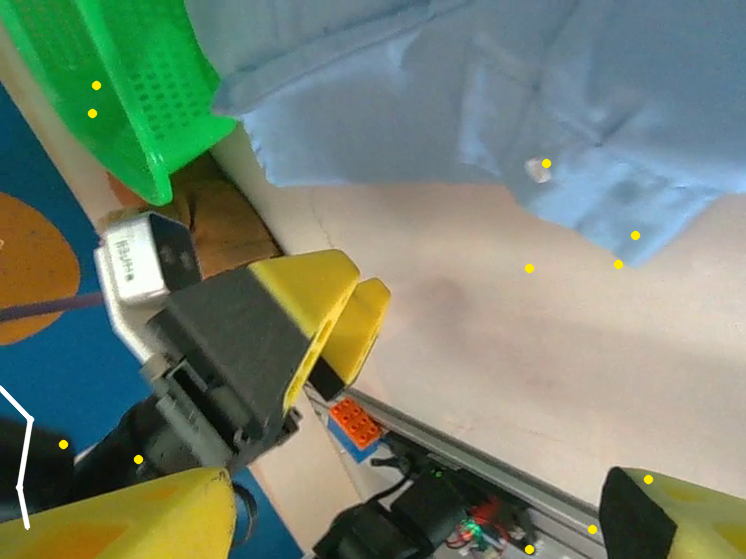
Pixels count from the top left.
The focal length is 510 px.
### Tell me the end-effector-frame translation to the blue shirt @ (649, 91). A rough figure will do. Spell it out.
eight centimetres to the right, six centimetres up, eleven centimetres forward

